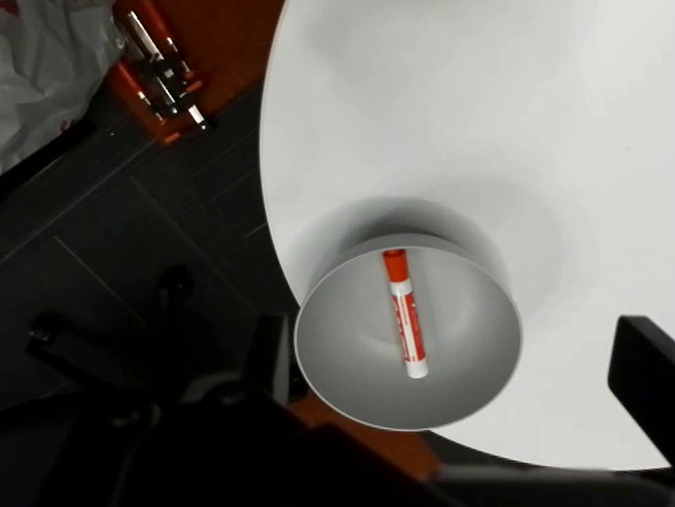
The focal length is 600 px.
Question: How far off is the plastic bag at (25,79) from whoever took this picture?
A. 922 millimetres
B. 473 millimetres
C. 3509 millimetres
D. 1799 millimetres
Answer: A

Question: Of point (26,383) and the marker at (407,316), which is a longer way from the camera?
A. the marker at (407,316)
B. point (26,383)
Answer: B

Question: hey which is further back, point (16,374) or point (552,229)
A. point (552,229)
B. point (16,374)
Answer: B

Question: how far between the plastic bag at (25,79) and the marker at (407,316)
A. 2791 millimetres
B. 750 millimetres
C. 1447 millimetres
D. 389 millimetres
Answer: B

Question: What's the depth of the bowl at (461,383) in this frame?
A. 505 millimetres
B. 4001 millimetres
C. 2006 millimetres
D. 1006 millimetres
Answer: A

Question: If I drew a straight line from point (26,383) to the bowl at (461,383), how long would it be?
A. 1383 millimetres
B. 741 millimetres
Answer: A

